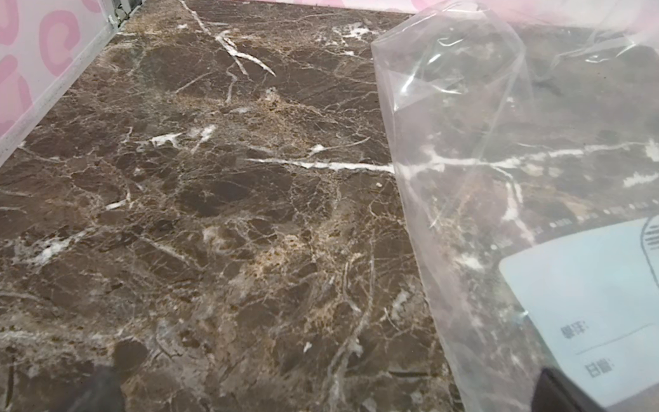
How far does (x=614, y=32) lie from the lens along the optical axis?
0.381m

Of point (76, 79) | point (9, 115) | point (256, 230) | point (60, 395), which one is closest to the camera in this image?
point (60, 395)

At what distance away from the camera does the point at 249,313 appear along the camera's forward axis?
21.7cm

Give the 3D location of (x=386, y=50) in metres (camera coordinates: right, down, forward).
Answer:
(0.049, -0.127, 0.357)

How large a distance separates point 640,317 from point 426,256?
10.5cm

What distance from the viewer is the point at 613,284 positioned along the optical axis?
0.752 ft

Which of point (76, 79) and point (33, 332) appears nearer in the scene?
point (33, 332)

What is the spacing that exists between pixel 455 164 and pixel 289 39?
0.184 metres

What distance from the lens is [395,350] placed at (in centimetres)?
20.9

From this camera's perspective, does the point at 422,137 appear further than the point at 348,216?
Yes

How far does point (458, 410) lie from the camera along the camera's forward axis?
195 mm

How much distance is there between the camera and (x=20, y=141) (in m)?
0.282

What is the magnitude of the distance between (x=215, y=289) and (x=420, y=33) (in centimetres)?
27.8

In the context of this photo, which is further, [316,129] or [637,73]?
[637,73]

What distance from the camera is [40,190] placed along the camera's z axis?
258 mm

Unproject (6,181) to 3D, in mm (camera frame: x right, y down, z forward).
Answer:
(-200, -16, 262)

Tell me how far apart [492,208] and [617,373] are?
3.67 inches

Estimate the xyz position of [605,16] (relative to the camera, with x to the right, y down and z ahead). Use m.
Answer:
(0.269, -0.174, 0.400)

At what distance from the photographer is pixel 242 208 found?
0.834 ft

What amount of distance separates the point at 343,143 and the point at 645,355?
0.189 m

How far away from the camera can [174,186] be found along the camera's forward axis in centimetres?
26.3

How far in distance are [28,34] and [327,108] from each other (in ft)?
0.893

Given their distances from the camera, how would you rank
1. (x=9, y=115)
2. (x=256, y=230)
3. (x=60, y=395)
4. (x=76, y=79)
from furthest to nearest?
(x=9, y=115), (x=76, y=79), (x=256, y=230), (x=60, y=395)
